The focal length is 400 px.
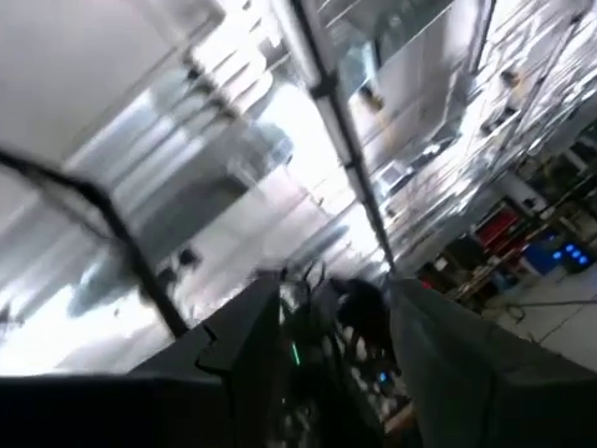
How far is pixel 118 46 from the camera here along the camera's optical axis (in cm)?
212.0

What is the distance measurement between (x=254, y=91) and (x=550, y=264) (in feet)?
15.843

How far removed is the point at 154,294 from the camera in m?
0.907

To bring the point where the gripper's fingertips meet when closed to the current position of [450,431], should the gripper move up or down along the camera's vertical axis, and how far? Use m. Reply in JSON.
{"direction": "down", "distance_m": 0.019}

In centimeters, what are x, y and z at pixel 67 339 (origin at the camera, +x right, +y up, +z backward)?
(-182.3, -90.9, -319.3)

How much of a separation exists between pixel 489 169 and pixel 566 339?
2.539 m

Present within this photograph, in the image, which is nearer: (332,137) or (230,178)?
(332,137)

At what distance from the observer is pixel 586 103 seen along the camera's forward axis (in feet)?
16.785

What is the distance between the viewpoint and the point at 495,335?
71 mm

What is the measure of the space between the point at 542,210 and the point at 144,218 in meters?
5.039

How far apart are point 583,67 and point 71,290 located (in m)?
6.032

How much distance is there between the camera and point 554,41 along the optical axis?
4.873m

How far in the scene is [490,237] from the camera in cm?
560.5

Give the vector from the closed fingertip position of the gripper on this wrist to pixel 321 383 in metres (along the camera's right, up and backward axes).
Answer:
(0.010, -0.129, -0.262)

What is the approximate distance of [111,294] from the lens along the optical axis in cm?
319.8

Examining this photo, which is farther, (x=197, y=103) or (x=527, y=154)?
(x=527, y=154)

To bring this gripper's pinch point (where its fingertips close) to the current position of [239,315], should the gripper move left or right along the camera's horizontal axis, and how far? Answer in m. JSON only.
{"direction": "left", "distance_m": 0.022}

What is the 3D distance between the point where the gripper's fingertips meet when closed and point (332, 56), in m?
2.203

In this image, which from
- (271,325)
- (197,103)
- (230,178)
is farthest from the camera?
(230,178)

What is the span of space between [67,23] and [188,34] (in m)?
0.640

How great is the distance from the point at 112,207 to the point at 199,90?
4.821 ft

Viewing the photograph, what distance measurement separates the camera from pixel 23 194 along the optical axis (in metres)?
2.152

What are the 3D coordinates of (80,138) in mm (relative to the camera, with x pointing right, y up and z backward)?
(-1250, 488, -2307)

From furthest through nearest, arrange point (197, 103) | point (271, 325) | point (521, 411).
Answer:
1. point (197, 103)
2. point (271, 325)
3. point (521, 411)

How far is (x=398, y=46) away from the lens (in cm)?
307.8

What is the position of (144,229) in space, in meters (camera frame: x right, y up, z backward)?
(-1.109, -0.040, -2.924)

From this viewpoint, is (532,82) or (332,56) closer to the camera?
(332,56)
